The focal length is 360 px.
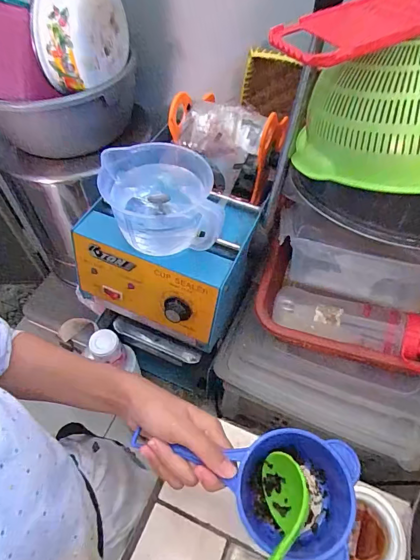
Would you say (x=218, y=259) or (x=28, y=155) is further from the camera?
(x=28, y=155)

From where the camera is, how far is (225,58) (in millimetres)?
758

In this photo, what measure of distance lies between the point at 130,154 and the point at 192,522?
415 millimetres

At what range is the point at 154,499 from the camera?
40.5 centimetres

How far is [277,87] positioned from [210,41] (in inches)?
6.50

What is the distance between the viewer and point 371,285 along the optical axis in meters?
0.44

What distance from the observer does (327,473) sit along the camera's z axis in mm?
315

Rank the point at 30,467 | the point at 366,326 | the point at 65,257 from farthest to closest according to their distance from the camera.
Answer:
the point at 65,257 → the point at 366,326 → the point at 30,467

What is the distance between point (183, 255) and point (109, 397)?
18.0 centimetres

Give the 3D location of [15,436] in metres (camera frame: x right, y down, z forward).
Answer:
(-0.138, 0.111, 0.257)

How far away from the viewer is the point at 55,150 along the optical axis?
65.2 cm

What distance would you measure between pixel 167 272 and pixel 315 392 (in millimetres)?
264

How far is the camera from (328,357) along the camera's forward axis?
50.9cm

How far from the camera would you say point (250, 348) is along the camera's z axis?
0.53 meters

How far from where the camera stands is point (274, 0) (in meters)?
0.57

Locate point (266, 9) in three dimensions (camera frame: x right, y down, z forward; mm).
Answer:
(92, -444, 594)

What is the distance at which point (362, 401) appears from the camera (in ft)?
1.58

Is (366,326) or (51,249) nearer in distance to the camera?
(366,326)

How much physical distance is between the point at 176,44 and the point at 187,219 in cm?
51.5

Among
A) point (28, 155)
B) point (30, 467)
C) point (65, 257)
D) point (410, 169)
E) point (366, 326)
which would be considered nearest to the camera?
point (30, 467)

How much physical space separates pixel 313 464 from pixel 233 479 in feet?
0.28

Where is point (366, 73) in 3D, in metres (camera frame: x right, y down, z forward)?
(0.140, -0.184, 0.323)

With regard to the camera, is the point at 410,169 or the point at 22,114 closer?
the point at 410,169
